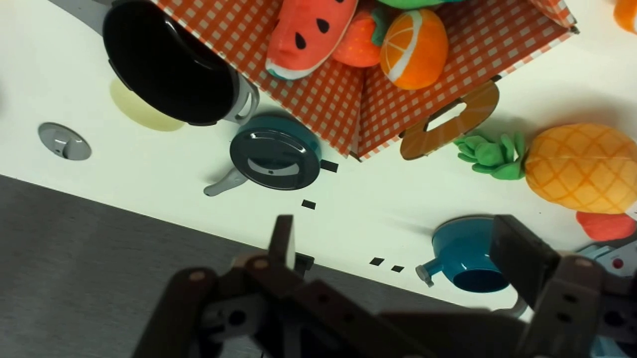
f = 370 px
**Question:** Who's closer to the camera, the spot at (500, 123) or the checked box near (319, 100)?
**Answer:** The checked box near (319, 100)

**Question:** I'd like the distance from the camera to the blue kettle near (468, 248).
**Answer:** Approx. 48 centimetres

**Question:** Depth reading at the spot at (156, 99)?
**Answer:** Approx. 34 centimetres

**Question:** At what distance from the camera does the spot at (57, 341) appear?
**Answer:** Approx. 92 centimetres

